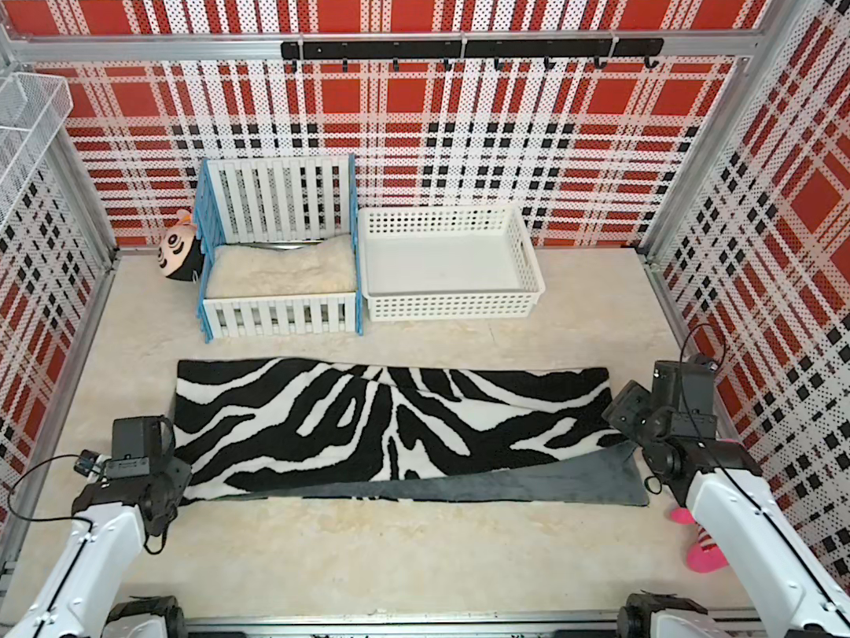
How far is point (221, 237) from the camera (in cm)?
123.2
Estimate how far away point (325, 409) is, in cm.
96.2
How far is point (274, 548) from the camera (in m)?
0.854
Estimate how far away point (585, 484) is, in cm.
90.6
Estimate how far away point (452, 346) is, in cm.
108.5
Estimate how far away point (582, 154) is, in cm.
111.4
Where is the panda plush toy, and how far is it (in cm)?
(179, 254), 111.5 cm
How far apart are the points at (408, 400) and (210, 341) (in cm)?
39.2
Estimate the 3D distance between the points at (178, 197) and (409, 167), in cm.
48.4
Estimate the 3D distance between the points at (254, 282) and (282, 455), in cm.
33.7
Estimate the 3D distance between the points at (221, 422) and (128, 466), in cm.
28.4
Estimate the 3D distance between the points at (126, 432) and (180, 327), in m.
0.441
